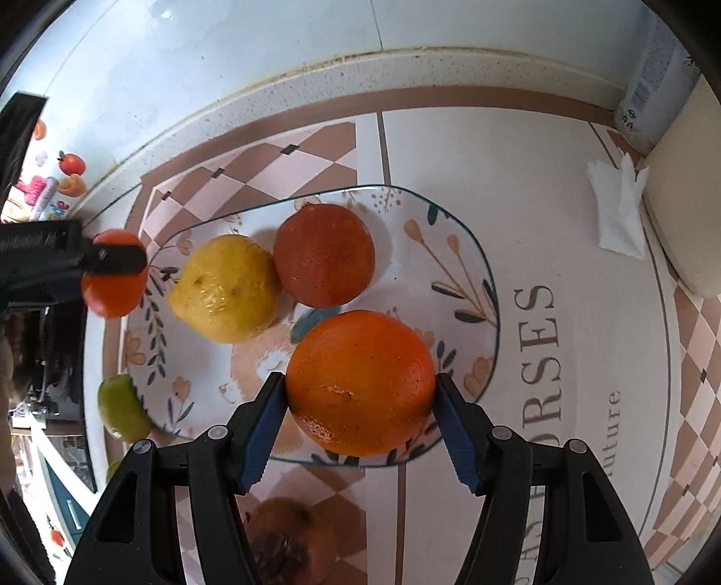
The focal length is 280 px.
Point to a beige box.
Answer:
(685, 203)

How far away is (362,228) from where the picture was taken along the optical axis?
134 mm

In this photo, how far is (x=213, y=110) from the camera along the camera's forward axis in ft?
0.698

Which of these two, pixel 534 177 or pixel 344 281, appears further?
pixel 534 177

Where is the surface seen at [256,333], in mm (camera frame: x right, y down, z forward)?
(-58, 16, 150)

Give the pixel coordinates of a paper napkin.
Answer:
[620, 212]

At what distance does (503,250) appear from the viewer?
0.163 metres

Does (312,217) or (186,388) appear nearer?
(312,217)

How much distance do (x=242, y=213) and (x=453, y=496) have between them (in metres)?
0.236

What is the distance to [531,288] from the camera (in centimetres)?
15.4

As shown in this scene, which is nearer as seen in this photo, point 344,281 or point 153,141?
point 344,281

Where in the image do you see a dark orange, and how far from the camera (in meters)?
(325, 254), 0.125 meters

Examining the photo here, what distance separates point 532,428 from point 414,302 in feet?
0.361

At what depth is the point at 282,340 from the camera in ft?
0.566

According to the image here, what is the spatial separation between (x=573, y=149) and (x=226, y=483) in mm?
318

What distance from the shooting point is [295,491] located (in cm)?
15.6

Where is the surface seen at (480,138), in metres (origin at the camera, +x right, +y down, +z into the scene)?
(0.101, -0.140, 0.185)

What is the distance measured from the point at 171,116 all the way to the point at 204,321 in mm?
279

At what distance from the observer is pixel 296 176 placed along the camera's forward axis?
0.692 feet

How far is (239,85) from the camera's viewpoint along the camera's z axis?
19.9 cm

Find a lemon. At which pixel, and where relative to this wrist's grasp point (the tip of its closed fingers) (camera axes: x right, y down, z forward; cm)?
(228, 288), offset (-6.6, -4.5, -0.1)

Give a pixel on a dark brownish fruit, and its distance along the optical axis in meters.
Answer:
(289, 536), 0.105 meters
